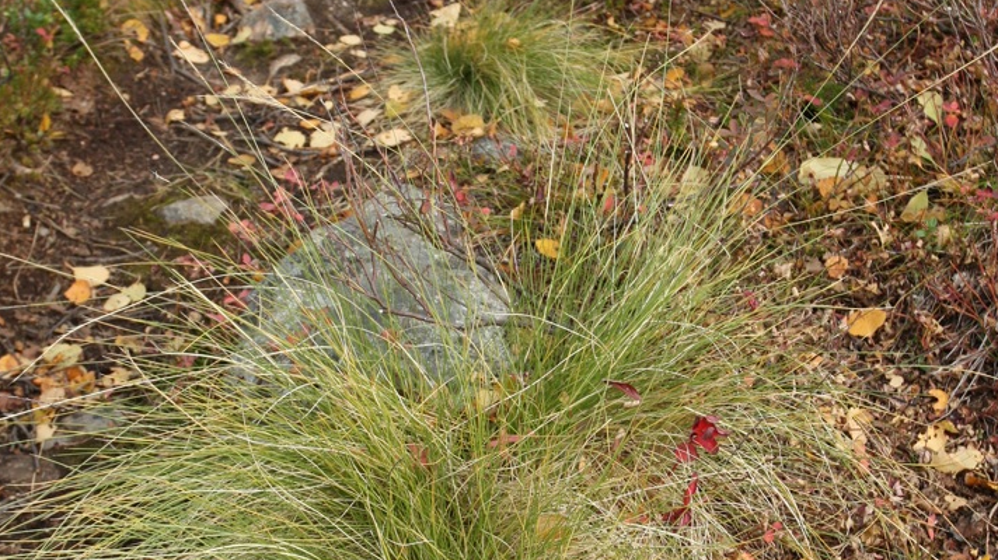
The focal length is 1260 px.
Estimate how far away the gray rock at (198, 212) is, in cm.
399.2
